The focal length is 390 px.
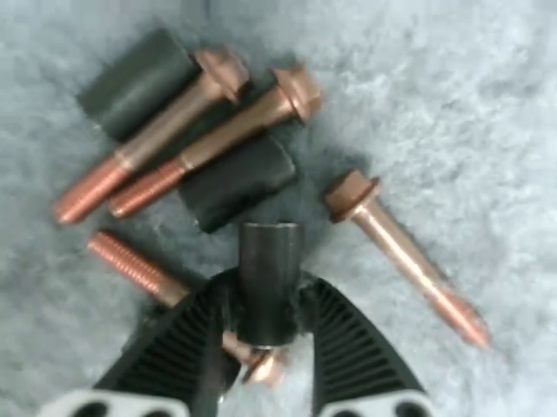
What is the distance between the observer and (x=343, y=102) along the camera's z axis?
13.3cm

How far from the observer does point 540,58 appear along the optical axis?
13.5 cm

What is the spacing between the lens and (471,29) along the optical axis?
0.134 meters

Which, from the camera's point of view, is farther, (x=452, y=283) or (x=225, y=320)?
(x=452, y=283)

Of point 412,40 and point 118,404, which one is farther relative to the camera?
point 412,40

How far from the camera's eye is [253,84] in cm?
13.0

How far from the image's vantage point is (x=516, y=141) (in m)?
0.136

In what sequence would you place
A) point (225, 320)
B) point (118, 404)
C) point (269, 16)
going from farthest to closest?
point (269, 16) → point (225, 320) → point (118, 404)

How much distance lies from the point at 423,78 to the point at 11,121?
0.454ft

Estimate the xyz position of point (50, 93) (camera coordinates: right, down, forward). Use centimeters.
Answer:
(-7.9, -3.8, 13.0)

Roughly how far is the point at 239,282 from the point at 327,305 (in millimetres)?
27

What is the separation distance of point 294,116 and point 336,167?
0.022 m

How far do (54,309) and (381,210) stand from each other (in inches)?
4.48

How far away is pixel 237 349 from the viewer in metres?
0.123

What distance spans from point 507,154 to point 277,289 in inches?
3.65

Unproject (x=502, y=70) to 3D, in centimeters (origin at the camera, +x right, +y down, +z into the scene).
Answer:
(7.3, -4.8, 13.5)

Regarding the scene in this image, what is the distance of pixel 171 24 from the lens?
0.130 meters

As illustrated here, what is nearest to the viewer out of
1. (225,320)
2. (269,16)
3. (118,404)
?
(118,404)

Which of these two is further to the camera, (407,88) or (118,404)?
(407,88)

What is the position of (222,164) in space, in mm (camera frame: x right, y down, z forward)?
(-21, -14, 123)

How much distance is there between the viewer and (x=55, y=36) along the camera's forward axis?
0.129 meters

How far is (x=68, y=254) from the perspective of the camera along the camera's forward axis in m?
0.132

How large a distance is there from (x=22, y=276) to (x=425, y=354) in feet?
0.458
